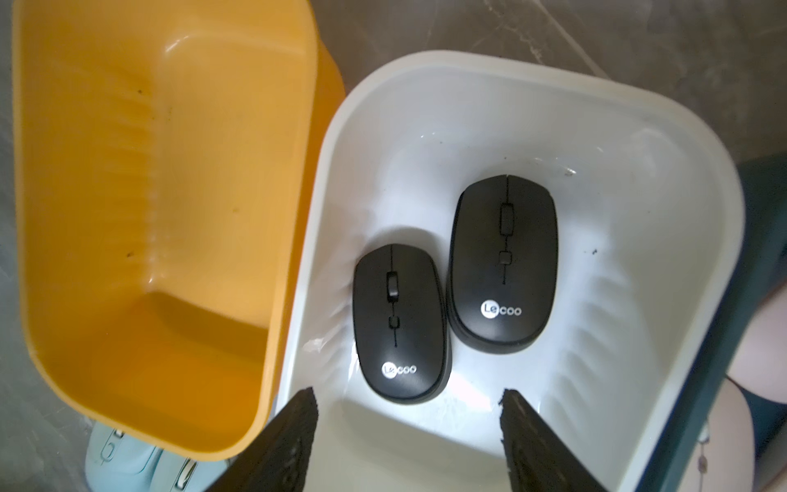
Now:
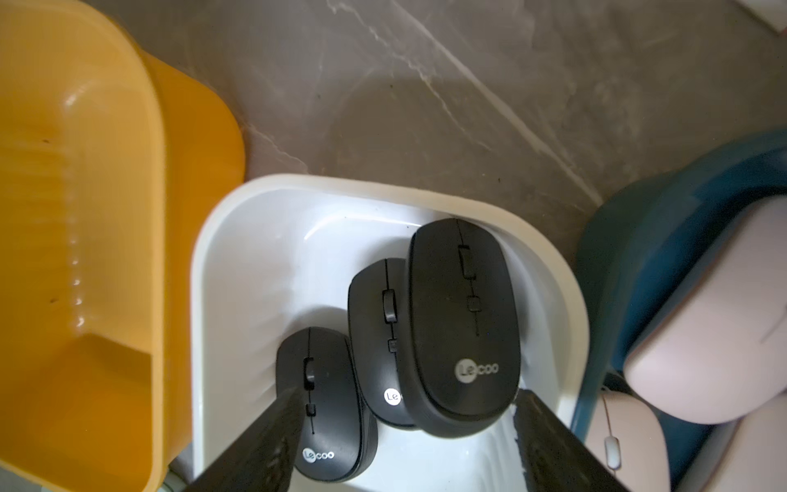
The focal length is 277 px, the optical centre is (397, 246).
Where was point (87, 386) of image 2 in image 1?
[157, 340]
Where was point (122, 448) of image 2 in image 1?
[201, 399]
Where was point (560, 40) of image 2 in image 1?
[676, 23]
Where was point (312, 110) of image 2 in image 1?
hidden
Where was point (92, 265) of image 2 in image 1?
[169, 220]
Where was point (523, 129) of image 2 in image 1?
hidden
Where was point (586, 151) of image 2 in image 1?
hidden
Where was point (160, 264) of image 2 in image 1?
[292, 207]
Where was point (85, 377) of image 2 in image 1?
[154, 331]
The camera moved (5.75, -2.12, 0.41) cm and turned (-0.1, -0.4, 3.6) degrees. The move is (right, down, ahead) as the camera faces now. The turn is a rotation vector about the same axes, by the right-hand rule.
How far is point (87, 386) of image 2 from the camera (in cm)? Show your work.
Match in image 1: (157, 340)
Lens distortion: small, but non-square pixels can throw off triangulation
Depth by eye ≈ 21.3 cm
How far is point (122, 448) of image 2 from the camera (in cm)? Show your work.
Match in image 1: (201, 399)
Lens distortion: small, but non-square pixels can throw off triangulation
Depth by eye ≈ 18.2 cm
